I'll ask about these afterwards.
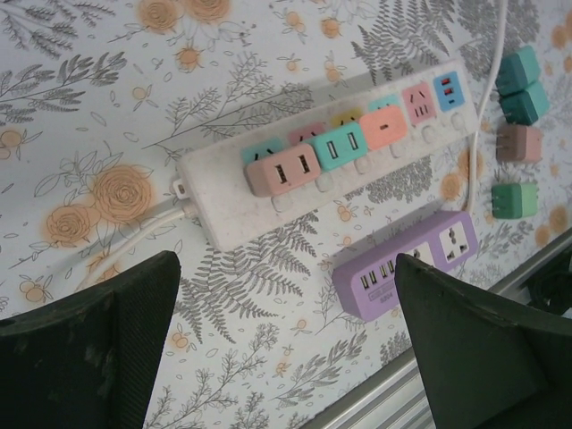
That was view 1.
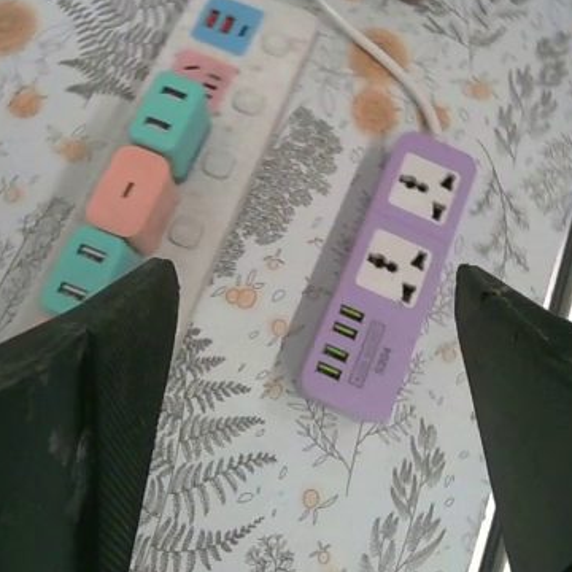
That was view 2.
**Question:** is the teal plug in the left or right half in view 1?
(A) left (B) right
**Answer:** B

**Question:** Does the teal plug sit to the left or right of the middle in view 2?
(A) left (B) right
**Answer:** A

